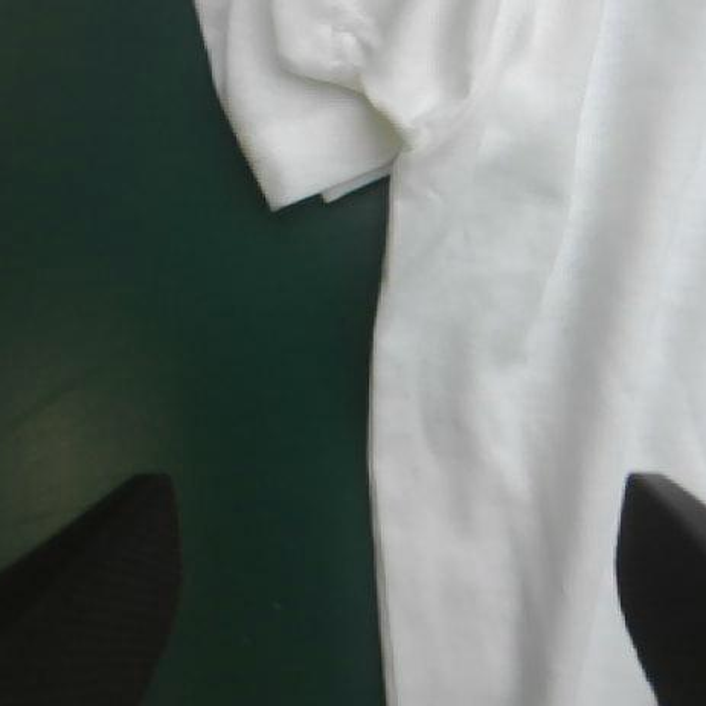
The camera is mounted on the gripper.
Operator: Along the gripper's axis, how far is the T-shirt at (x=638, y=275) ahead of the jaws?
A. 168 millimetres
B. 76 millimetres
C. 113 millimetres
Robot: C
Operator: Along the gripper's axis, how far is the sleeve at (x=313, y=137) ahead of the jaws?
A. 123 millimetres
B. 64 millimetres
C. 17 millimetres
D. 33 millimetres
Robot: A
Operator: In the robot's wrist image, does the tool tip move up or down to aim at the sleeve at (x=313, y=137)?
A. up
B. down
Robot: A
